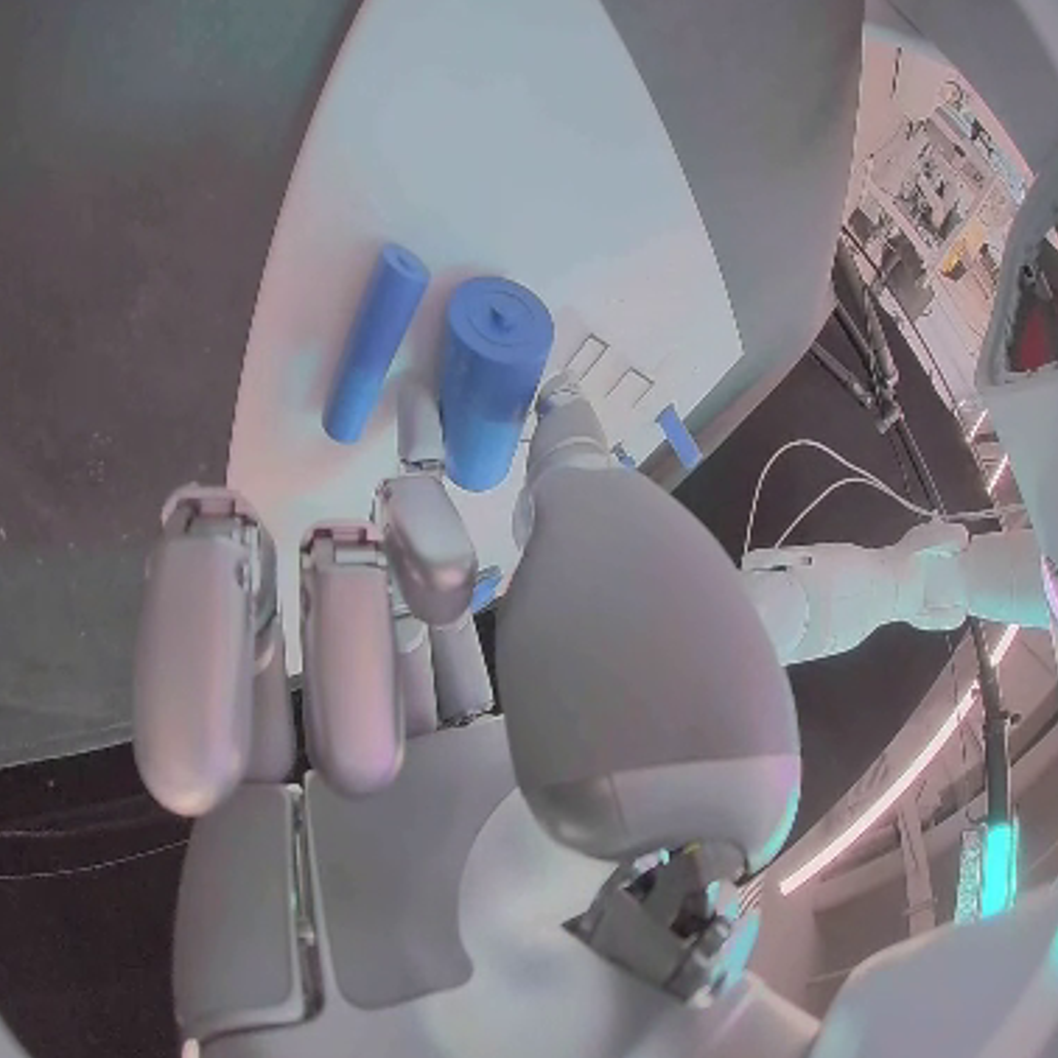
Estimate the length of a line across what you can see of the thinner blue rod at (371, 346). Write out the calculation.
Actual size ~ 5.0 cm
Opposite edges: (333, 439), (410, 253)
Size in the image = sqrt((410 - 333)**2 + (439 - 253)**2) = 201 px
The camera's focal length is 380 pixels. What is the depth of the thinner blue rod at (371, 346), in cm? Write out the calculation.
Distance = focal length * actual size / size in the image = 380 * 5.0 / 201 = 9.5 cm
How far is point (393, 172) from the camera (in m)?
0.075
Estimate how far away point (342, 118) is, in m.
0.060
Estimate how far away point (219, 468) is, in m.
0.111
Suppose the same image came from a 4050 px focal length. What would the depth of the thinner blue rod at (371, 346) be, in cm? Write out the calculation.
Distance = focal length * actual size / size in the image = 4050 * 5.0 / 201 = 100.7 cm
